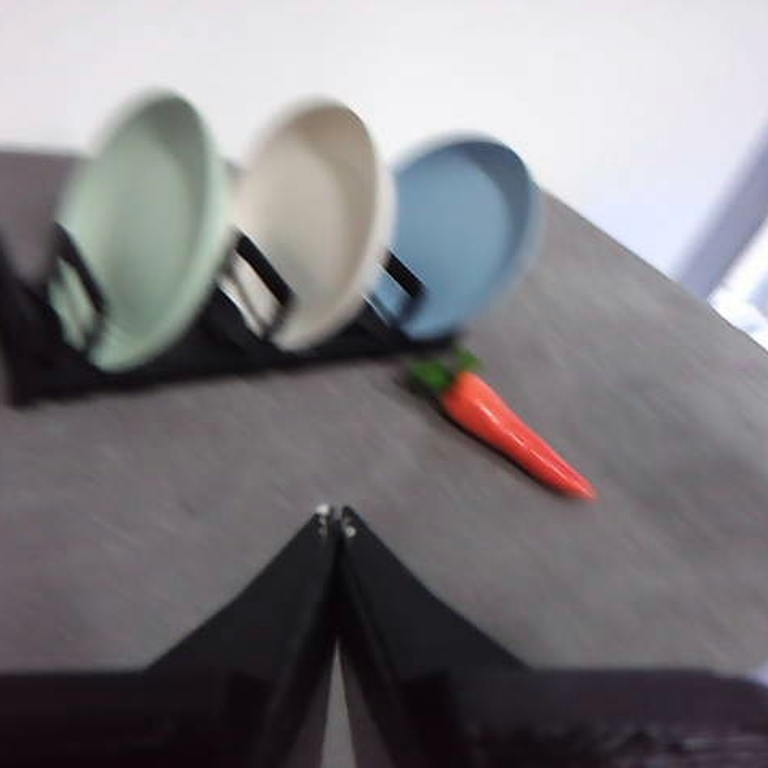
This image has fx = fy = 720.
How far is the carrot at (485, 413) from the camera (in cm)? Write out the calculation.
Real size ~ 14.9 cm
Edges: (438, 361), (558, 492)
Size in pixels = sqrt((558 - 438)**2 + (492 - 361)**2) = 178 px
Distance = focal length * real size / size in pixels = 720 * 14.9 / 178 = 60.3 cm
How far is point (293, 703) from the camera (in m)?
0.086
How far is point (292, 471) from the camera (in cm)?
51.8
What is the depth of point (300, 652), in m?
0.089
